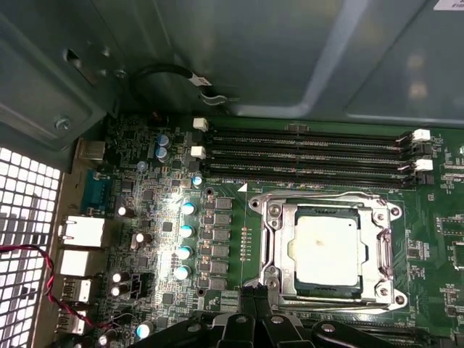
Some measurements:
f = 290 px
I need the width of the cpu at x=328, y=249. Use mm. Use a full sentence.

The physical width of the cpu at x=328, y=249 comes out to 44 mm.

